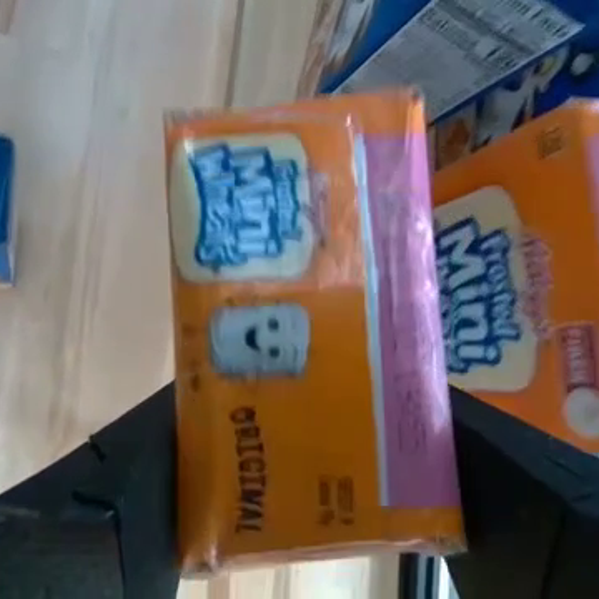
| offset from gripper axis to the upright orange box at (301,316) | Left by 0.4 centimeters; up by 2.6 centimeters |
